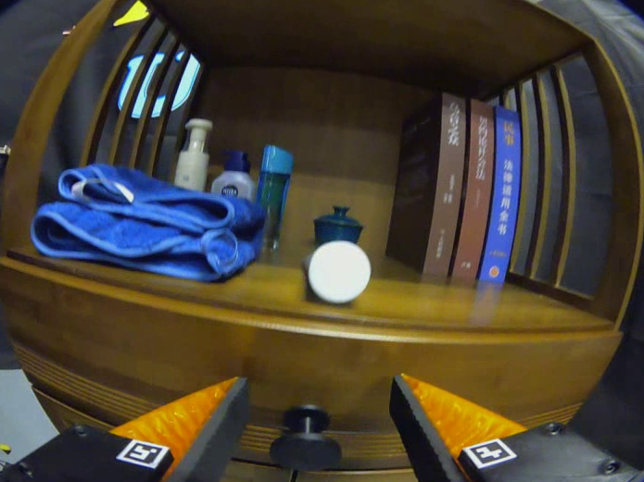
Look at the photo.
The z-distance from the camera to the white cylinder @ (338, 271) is 17cm.
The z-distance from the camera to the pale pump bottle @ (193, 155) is 36cm.
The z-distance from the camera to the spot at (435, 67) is 40cm.
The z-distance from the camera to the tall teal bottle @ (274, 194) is 36cm.
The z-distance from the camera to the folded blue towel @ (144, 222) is 18cm.
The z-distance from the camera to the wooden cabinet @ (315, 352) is 14cm.
